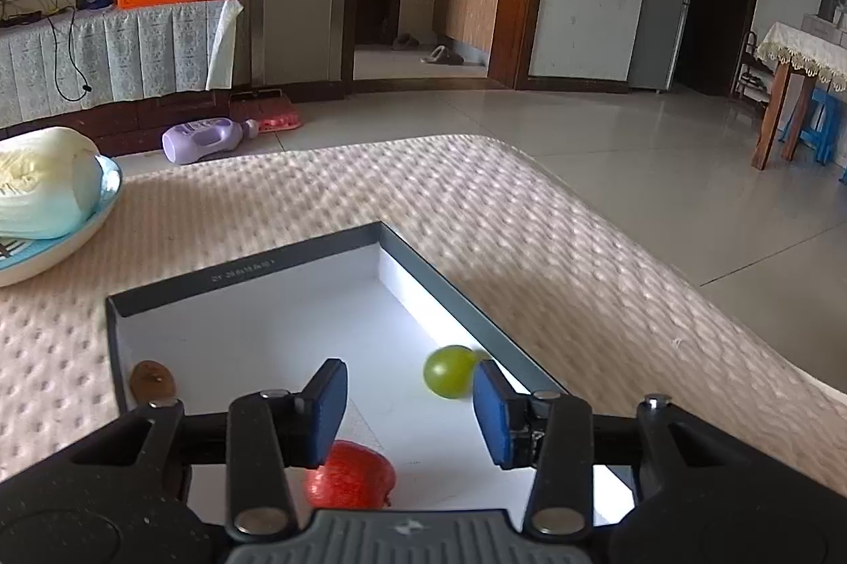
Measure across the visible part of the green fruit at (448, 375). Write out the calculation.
Real span ≈ 2.8 cm
Opposite edges: (439, 397), (462, 346)
Apparent span = √((462 − 439)² + (397 − 346)²) = 56 px
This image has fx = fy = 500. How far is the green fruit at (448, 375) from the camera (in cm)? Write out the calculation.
Depth = focal length × real span / apparent span = 500 × 2.8 / 56 = 25.0 cm
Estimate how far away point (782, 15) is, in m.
2.865
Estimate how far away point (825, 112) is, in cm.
237.7
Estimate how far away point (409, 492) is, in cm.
20.2
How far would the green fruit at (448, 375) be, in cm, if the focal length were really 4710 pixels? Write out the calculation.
Depth = focal length × real span / apparent span = 4710 × 2.8 / 56 = 235.5 cm
